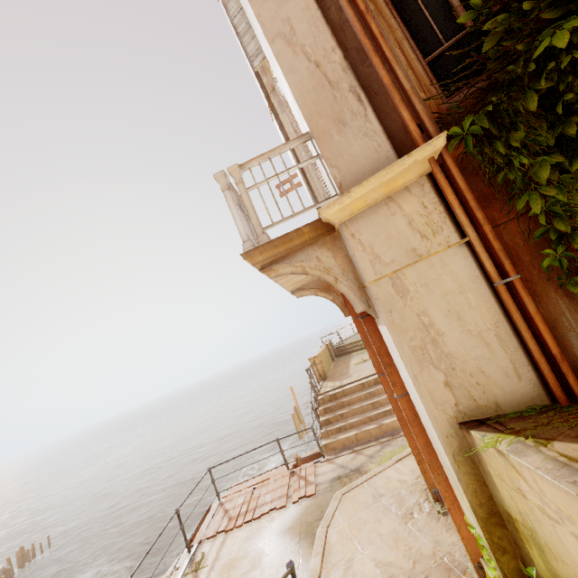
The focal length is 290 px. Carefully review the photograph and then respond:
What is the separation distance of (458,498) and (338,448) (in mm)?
6061

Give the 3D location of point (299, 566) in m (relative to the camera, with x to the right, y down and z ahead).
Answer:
(0.18, 4.74, 4.93)

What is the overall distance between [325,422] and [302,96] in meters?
9.34

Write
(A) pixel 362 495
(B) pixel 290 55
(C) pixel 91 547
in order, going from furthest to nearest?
(C) pixel 91 547 > (A) pixel 362 495 > (B) pixel 290 55

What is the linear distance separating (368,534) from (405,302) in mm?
4338

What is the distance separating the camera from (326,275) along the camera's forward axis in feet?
11.2

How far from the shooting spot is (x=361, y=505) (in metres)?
5.54

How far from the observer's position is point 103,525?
1248 inches

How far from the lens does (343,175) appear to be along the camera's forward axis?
10.7 ft

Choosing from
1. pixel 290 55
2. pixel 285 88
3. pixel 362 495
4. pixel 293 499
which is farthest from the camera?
pixel 293 499

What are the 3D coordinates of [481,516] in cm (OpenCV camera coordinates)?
(177, 208, 265)

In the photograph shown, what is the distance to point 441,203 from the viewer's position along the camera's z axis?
2.72 m

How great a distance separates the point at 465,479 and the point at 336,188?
10.5 ft

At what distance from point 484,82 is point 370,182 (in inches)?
62.9

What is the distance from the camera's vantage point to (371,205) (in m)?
3.00

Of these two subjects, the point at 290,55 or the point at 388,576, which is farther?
the point at 388,576

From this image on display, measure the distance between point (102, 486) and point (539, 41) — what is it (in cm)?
6879

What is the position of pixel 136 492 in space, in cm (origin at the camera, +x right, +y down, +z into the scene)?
(-2016, 2698, 3828)

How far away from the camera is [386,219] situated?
2.95 metres

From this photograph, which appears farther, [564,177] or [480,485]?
[480,485]

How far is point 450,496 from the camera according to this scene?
11.3 ft

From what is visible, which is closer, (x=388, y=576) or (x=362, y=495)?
(x=388, y=576)

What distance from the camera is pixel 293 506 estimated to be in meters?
6.79
